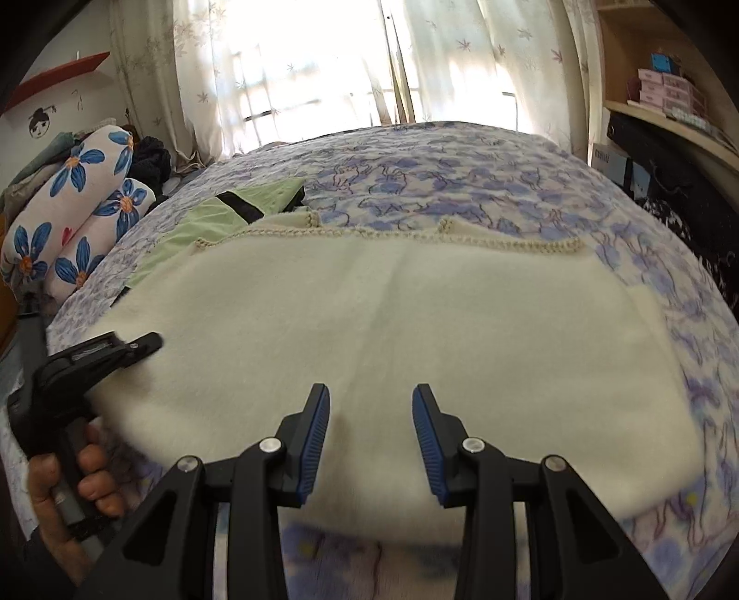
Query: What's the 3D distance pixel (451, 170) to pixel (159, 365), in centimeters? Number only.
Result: 57.8
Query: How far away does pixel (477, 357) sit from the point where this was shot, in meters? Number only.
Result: 0.176
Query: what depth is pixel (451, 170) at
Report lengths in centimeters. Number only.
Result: 50.3
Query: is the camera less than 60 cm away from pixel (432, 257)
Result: Yes.
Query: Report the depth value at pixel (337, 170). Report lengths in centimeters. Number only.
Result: 57.4
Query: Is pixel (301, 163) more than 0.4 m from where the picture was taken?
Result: Yes.
